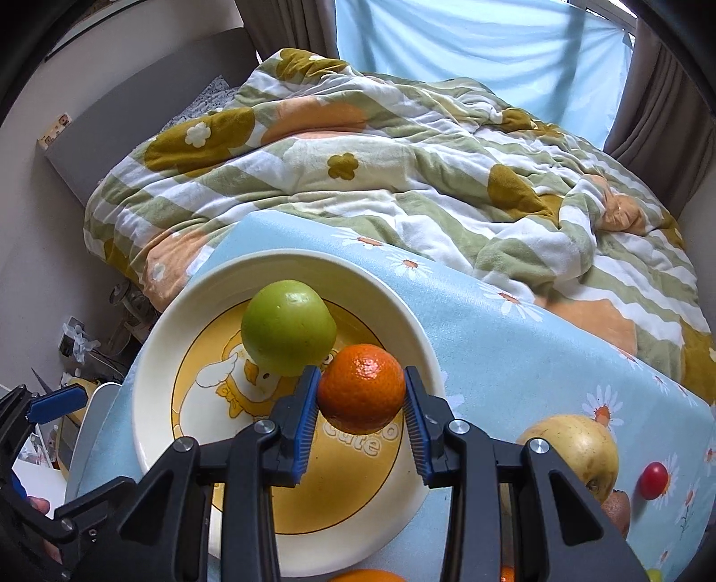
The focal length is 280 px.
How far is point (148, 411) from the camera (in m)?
0.139
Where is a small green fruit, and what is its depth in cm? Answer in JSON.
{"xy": [287, 324], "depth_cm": 13.0}
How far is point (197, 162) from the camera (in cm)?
56.7
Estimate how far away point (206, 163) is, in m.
0.575
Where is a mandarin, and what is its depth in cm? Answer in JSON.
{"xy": [361, 387], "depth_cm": 9.7}
